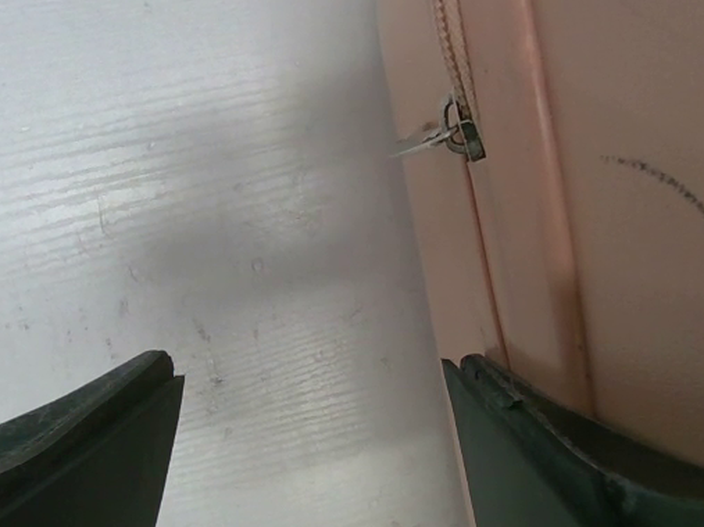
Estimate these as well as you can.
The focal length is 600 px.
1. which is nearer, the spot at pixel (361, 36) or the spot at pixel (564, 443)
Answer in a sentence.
The nearer one is the spot at pixel (564, 443).
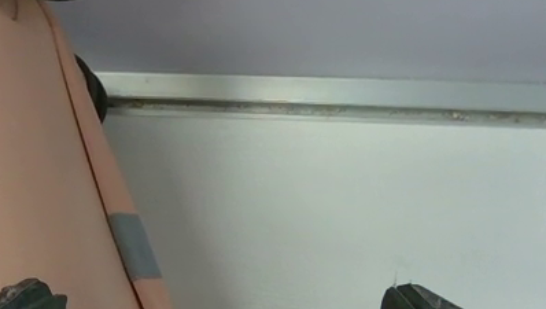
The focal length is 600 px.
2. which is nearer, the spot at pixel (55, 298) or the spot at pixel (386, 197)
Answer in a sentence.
The nearer one is the spot at pixel (55, 298).
